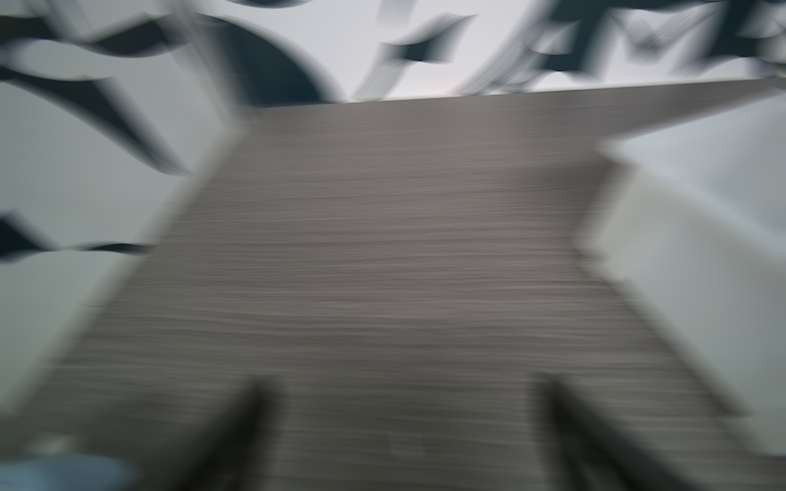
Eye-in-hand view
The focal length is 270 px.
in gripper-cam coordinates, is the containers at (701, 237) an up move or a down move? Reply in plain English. Go up to aim at the containers at (701, 237).
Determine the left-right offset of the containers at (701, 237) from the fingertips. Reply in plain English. 14.2 centimetres to the right, more or less.
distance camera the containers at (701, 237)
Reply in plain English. Maybe 12.9 centimetres.
